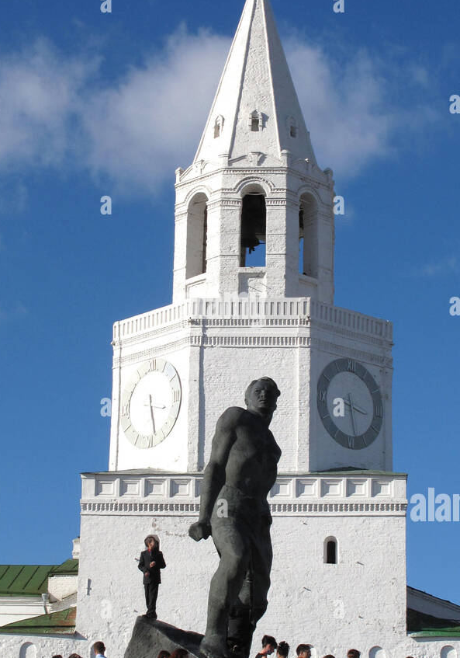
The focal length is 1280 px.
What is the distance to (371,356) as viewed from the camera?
4114cm

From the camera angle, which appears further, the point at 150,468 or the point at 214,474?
the point at 150,468

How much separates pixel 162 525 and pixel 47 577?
10.8 metres

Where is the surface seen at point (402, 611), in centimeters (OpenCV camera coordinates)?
(481, 787, 3585)

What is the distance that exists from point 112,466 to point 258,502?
24799 mm

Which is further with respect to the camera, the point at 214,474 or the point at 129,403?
the point at 129,403

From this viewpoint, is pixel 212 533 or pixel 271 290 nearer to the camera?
pixel 212 533

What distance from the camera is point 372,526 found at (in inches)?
1454

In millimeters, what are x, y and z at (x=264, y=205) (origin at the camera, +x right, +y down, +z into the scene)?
(1110, -4012, 41835)

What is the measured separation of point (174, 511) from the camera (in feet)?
123

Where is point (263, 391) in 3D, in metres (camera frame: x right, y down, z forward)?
(0.44, 0.82, 16.95)

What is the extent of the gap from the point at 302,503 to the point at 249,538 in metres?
21.2

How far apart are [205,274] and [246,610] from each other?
82.5 ft

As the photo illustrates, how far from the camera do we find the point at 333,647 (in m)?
35.5

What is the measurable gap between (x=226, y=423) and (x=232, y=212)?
24703 mm

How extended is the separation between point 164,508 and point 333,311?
8269 mm

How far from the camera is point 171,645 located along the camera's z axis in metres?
17.6

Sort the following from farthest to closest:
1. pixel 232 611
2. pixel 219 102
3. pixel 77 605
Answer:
pixel 219 102 → pixel 77 605 → pixel 232 611

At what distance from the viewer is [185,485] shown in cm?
3766

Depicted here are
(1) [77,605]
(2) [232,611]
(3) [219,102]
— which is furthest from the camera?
(3) [219,102]

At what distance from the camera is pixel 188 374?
129 ft

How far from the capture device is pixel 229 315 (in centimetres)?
3941

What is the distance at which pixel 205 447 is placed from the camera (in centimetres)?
3852
